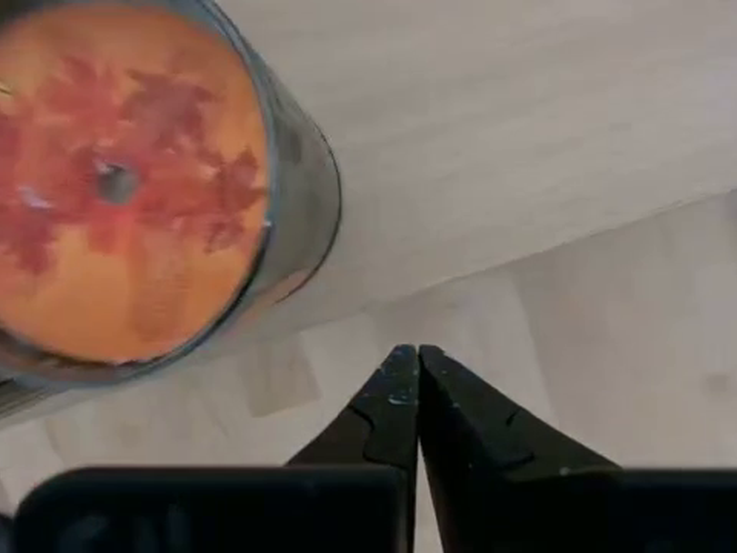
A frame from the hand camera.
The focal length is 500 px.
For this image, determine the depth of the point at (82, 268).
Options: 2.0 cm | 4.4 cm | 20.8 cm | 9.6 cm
9.6 cm

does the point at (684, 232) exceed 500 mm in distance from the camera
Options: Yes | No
No

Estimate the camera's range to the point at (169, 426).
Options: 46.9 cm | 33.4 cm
33.4 cm

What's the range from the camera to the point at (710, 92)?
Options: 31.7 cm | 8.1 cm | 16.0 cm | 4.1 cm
16.0 cm

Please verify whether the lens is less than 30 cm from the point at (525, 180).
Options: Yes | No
Yes

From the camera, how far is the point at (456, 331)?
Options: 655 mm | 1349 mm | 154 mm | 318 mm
318 mm

